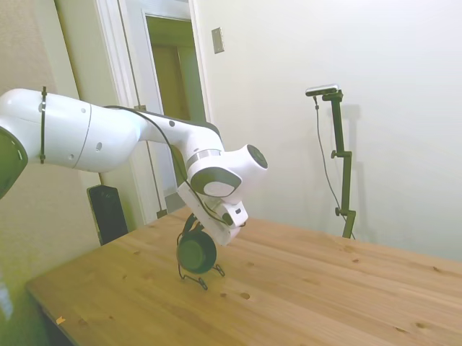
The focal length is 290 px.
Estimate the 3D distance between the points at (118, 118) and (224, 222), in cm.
35.5
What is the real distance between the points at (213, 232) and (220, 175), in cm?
22.0
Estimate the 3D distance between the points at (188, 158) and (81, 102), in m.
0.232
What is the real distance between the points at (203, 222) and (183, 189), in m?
0.102
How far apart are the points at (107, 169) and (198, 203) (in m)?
0.313
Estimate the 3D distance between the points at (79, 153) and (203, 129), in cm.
27.9
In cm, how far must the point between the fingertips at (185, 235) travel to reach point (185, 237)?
1.6
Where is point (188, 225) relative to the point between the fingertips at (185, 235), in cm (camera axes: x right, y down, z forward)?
1.3, -3.3, -3.0
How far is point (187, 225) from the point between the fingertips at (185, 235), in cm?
4.6
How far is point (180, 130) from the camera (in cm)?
61.8
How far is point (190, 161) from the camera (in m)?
0.598
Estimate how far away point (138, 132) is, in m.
0.500
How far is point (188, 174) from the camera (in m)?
0.597
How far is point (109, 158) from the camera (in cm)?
45.0
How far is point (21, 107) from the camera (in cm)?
37.9
